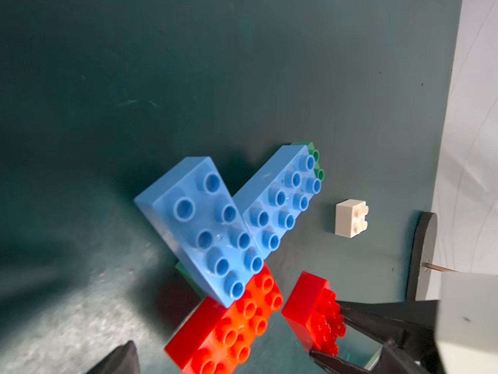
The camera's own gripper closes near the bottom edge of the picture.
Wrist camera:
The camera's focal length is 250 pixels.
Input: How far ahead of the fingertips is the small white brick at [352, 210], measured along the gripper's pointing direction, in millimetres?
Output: around 171 millimetres
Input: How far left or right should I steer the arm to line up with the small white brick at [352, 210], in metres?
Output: right by 0.093 metres
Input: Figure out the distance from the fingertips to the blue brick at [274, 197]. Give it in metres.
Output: around 0.075 metres
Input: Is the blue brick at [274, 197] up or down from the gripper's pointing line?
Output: up
